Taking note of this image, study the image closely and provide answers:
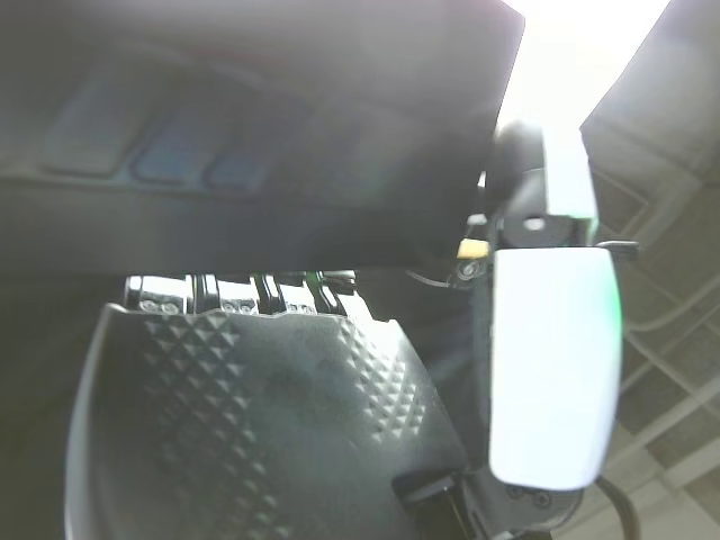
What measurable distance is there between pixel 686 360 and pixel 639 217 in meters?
0.850

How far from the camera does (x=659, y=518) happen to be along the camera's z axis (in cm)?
217.2

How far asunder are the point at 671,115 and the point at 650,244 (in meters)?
0.671

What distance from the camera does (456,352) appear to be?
91.3cm

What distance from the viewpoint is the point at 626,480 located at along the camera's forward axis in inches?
89.73

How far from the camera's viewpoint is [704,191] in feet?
5.986

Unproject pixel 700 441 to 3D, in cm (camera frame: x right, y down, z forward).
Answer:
(181.9, 80.2, 200.2)

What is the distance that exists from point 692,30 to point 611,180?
2.397ft

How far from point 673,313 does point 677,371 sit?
1.109 ft

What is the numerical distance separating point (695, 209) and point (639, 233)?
26.7 cm

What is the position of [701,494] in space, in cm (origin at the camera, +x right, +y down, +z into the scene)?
(188.5, 113.1, 205.3)

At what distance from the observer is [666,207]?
6.248 ft

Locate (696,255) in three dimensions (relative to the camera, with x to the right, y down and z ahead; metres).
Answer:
(1.717, -0.215, 1.924)

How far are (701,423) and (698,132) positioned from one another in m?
1.523

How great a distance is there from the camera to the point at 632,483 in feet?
7.401

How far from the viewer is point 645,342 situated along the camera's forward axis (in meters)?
2.198

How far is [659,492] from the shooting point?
2.172 m

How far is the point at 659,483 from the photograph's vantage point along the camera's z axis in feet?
7.144
